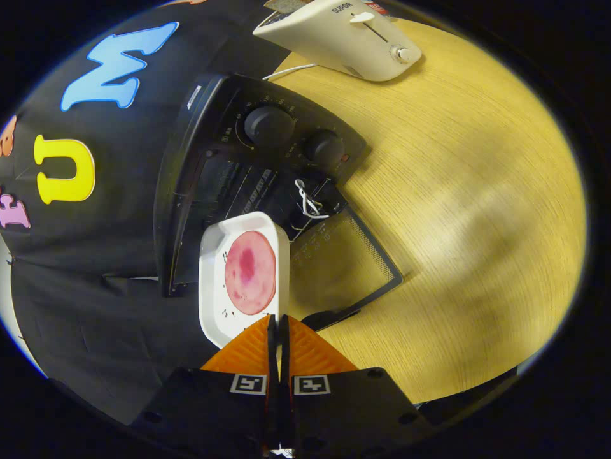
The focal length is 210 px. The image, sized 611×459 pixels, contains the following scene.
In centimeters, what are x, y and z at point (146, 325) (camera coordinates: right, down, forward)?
(-56.9, 40.5, 49.0)

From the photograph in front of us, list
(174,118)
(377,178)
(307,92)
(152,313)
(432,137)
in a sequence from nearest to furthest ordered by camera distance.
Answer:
(432,137), (377,178), (307,92), (174,118), (152,313)

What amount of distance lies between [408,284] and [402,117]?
22.7 cm

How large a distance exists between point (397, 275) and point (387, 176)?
0.420 ft

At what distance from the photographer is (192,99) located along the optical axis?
0.140 meters

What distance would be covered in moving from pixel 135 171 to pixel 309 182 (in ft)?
1.905

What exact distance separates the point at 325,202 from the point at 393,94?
208mm

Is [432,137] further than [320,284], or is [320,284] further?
[320,284]

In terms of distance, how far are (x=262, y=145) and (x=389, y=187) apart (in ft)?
0.502

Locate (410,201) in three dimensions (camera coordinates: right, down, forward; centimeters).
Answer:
(11.5, -3.5, 20.2)

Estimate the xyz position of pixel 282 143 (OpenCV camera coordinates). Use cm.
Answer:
(-1.7, -7.7, 14.6)

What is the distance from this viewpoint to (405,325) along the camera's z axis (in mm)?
189

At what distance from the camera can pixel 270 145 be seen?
14.1 centimetres

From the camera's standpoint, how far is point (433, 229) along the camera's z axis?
0.595ft

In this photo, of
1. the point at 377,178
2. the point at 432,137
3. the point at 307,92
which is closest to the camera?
the point at 432,137

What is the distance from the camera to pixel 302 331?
0.372ft

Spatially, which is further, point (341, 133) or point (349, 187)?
point (349, 187)

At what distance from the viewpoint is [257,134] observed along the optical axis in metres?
0.126

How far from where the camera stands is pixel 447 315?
0.155 metres

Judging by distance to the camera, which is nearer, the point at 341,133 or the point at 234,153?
the point at 234,153

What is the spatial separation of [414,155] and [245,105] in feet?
0.604

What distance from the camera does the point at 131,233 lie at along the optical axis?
58.2cm

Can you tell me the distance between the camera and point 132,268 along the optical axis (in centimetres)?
70.0
